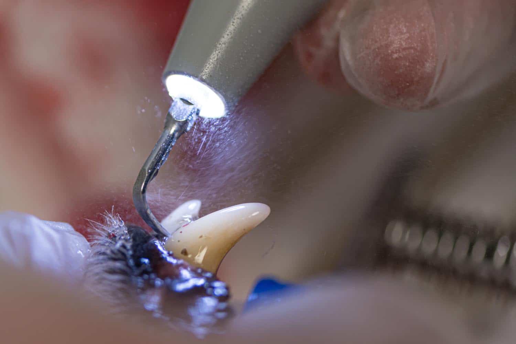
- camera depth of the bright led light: 11.8 centimeters
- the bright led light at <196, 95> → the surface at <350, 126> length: 2.8 centimeters
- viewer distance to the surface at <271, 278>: 12.4 centimeters
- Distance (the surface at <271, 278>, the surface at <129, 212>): 2.6 centimeters
